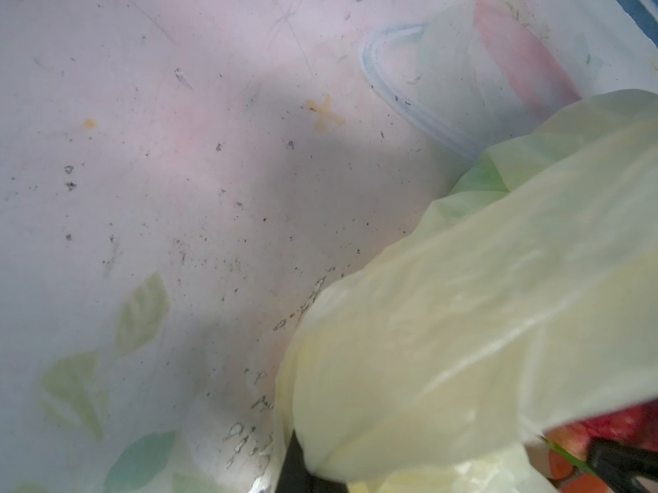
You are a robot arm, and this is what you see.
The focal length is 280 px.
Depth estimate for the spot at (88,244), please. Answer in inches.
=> The z-distance from the camera to the spot at (88,244) is 4.2 inches.
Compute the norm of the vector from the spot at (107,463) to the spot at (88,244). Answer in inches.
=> The distance separating the spot at (107,463) and the spot at (88,244) is roughly 3.1 inches.
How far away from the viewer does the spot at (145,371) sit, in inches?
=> Looking through the camera, the spot at (145,371) is about 4.2 inches away.
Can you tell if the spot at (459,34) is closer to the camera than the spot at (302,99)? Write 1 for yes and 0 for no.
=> 0
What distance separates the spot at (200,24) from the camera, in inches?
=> Measured from the camera, the spot at (200,24) is 5.6 inches away.
